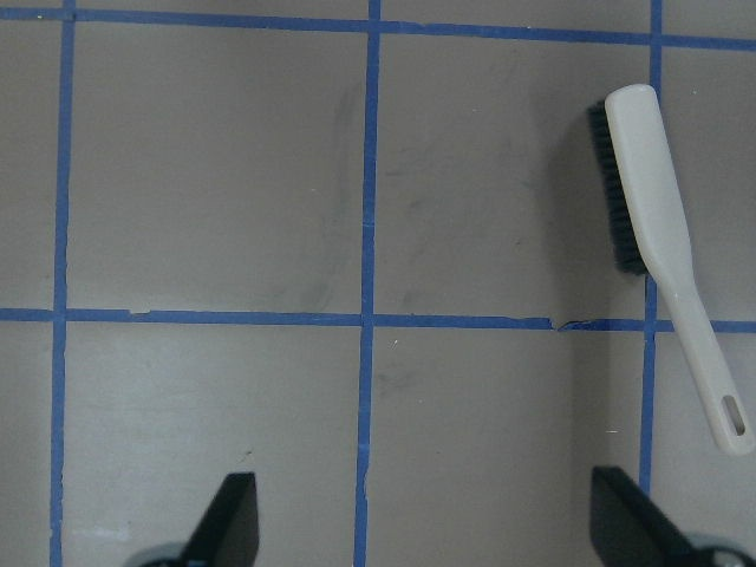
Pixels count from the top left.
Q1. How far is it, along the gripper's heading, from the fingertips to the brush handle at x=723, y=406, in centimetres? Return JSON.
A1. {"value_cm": 21.3}

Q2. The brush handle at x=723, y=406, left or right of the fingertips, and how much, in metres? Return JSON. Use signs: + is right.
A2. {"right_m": 0.222}

